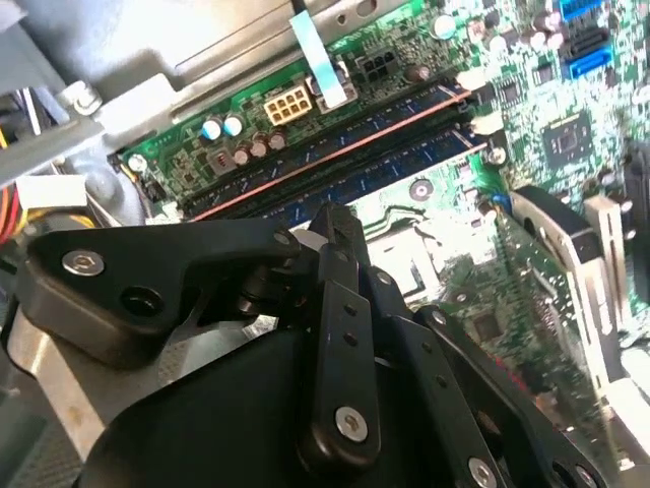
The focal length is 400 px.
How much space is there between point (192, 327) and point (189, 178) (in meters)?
0.119

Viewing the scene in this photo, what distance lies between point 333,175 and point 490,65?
0.083 meters

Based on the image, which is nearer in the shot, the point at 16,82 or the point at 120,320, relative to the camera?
the point at 120,320

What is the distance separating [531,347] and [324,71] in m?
0.218

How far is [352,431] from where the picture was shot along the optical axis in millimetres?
61

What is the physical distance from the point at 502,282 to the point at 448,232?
0.165 feet

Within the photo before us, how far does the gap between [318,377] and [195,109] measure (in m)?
0.161

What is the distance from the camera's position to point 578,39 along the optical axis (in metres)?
0.166

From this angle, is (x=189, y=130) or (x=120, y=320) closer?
(x=120, y=320)

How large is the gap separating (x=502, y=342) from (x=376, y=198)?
13.4 cm

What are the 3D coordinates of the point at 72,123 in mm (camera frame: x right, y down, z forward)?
(-109, -52, 173)

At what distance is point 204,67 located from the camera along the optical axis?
0.187 metres

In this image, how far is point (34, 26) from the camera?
0.586 ft

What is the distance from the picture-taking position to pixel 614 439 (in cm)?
21.1

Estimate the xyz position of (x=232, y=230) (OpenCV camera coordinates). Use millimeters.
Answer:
(-22, -3, 98)

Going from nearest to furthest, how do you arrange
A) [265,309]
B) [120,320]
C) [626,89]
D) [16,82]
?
[120,320] → [265,309] → [16,82] → [626,89]

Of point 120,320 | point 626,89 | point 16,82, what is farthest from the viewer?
point 626,89

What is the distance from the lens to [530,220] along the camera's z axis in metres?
0.171

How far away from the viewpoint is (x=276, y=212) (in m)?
0.190

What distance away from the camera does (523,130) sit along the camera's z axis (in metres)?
0.189

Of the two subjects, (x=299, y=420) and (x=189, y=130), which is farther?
(x=189, y=130)

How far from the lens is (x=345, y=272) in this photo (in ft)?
0.358

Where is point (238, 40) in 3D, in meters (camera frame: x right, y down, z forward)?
(-0.039, -0.093, 0.182)
